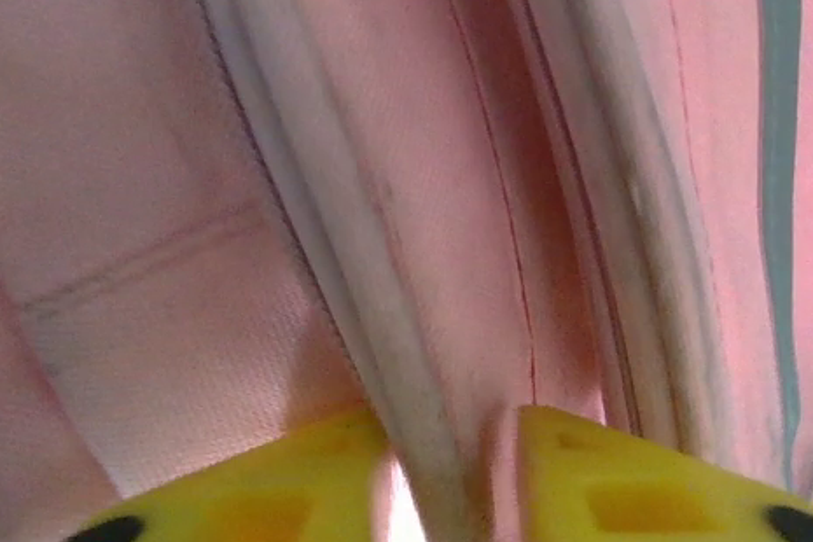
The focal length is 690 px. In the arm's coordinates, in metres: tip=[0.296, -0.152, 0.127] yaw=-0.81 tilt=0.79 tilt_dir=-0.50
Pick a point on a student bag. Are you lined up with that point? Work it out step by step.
Student bag: at (145, 118)
Spot straight below the gripper: (453, 442)
Error right in the picture: about -0.026 m
Error up in the picture: about 0.044 m
Picture right, in the arm's axes = (cos(yaw), sin(yaw)) = (cos(-0.81), sin(-0.81)) = (0.689, -0.724)
Picture up, in the arm's axes = (-sin(yaw), cos(yaw)) = (0.724, 0.689)
Move = error right * picture right + error up * picture up = -0.026 * (0.689, -0.724) + 0.044 * (0.724, 0.689) = (0.014, 0.049) m
New position = tip + move = (0.296, -0.152) + (0.014, 0.049) = (0.310, -0.103) m
Distance to move = sqrt(0.014^2 + 0.049^2) = 0.051 m
Lined up (within 0.02 m)? 0.051 >= 0.02, so no
